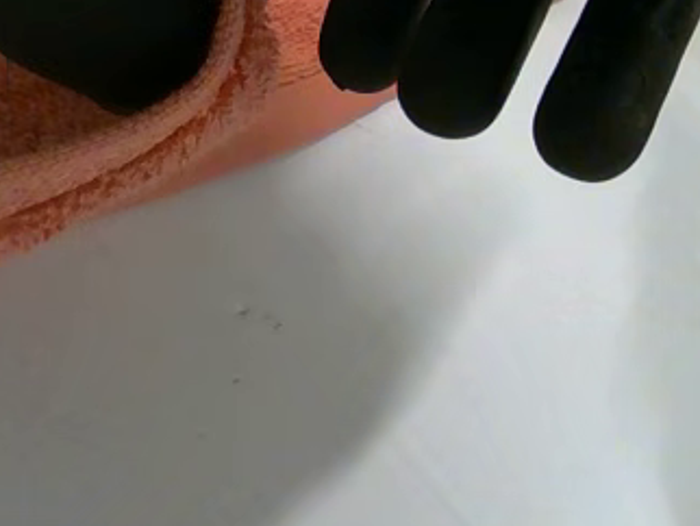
Which one is less deep in the scene, the spot at pixel (214, 470) or the spot at pixel (311, 127)?
(1) the spot at pixel (311, 127)
(2) the spot at pixel (214, 470)
Answer:
(2) the spot at pixel (214, 470)
Which one is less deep in the scene, the spot at pixel (553, 464) or the spot at pixel (238, 503)?
(1) the spot at pixel (553, 464)
(2) the spot at pixel (238, 503)
Answer:
(2) the spot at pixel (238, 503)
Which one is less deep in the scene, the spot at pixel (340, 344) or the spot at pixel (581, 277)?
(1) the spot at pixel (340, 344)
(2) the spot at pixel (581, 277)
Answer:
(1) the spot at pixel (340, 344)
What is the distance between the camera and the spot at pixel (642, 398)?
(1) 0.157m
(2) 0.235m
Answer:
(2) 0.235m
distance the spot at pixel (642, 398) and the spot at pixel (214, 470)
(1) 0.131m
(2) 0.084m
Answer:
(1) 0.131m
Quick check: how far is the spot at pixel (311, 127) from the spot at pixel (340, 344)?
(1) 0.030m
(2) 0.064m
Answer:
(2) 0.064m
Based on this photo, what's the distance between the spot at pixel (581, 277) and the spot at pixel (238, 503)?
(1) 0.094m
(2) 0.063m
(3) 0.140m
(4) 0.042m
Answer:
(3) 0.140m
